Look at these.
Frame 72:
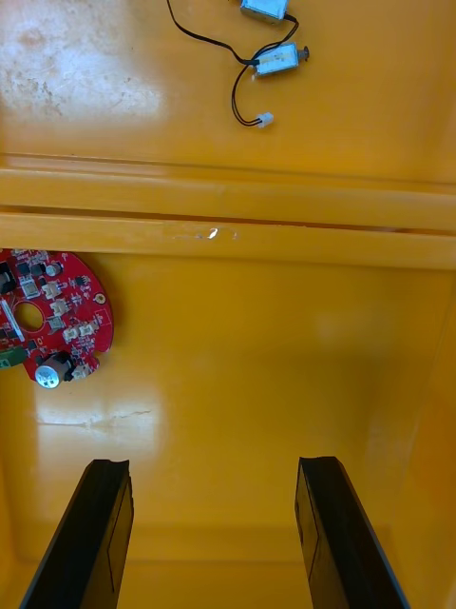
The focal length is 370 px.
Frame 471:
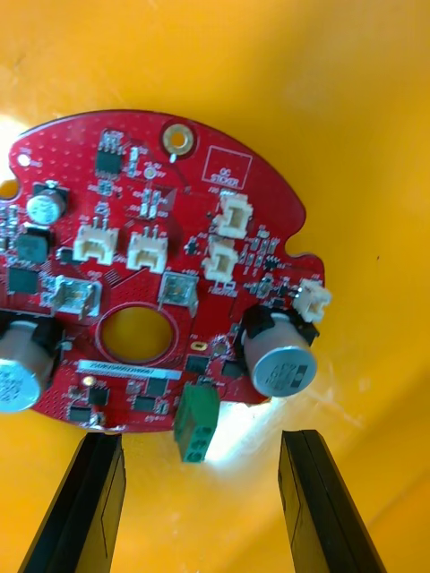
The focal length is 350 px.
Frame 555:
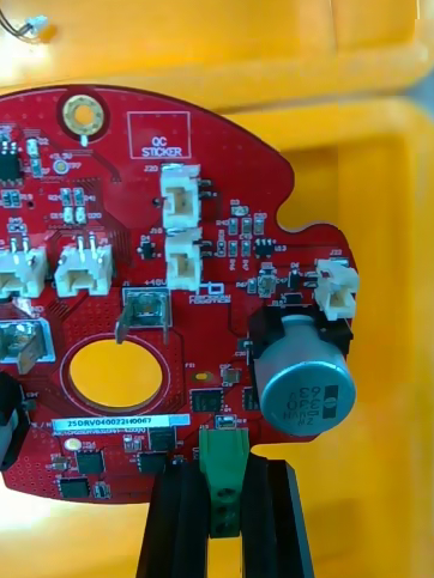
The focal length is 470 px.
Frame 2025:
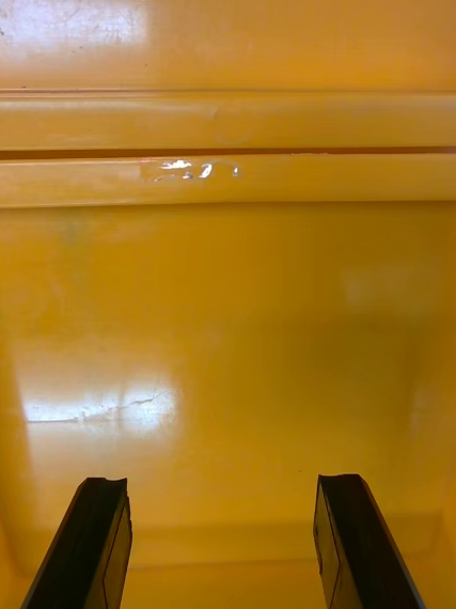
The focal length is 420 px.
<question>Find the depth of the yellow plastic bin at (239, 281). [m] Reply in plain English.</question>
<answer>0.217 m, roughly.</answer>
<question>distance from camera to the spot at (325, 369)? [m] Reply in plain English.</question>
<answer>Looks like 0.241 m.</answer>
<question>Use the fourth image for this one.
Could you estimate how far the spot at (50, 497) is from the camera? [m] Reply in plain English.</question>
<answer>It's about 0.276 m away.</answer>
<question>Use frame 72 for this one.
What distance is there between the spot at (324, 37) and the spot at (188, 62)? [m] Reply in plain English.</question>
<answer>It comes to 0.071 m.</answer>
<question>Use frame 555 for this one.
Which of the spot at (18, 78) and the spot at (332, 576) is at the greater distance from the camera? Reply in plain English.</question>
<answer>The spot at (332, 576) is further away.</answer>
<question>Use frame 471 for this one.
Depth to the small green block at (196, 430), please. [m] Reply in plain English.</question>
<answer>It's roughly 0.093 m from the lens.</answer>
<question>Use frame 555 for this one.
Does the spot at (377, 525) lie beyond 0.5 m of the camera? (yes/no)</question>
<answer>no</answer>
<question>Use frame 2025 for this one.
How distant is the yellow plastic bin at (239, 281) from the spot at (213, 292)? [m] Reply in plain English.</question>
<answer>Estimated: 0.015 m.</answer>
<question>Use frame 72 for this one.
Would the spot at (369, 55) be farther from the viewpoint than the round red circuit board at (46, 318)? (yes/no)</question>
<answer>no</answer>
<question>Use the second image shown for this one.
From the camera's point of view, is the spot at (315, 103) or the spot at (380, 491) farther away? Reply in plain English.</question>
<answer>The spot at (380, 491), by depth.</answer>
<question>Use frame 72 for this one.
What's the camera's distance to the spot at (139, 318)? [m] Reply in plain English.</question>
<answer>About 0.236 m.</answer>
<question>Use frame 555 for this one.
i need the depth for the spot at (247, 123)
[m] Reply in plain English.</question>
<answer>Looks like 0.162 m.</answer>
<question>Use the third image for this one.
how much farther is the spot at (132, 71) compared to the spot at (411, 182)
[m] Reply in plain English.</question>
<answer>Estimated 0.032 m.</answer>
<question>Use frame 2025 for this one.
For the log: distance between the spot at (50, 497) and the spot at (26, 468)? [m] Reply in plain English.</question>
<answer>That's roughly 0.027 m.</answer>
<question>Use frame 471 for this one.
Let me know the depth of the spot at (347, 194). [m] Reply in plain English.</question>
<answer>Depth: 0.097 m.</answer>
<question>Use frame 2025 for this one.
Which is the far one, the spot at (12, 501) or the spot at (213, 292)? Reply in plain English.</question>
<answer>the spot at (12, 501)</answer>
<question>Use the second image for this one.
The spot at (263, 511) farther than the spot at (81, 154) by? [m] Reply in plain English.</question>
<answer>Just about 0.061 m.</answer>
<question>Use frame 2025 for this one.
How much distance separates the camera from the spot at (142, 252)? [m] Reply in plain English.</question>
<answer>The spot at (142, 252) sits about 0.209 m away.</answer>
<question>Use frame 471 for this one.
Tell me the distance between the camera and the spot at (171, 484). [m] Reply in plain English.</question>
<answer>Roughly 0.122 m.</answer>
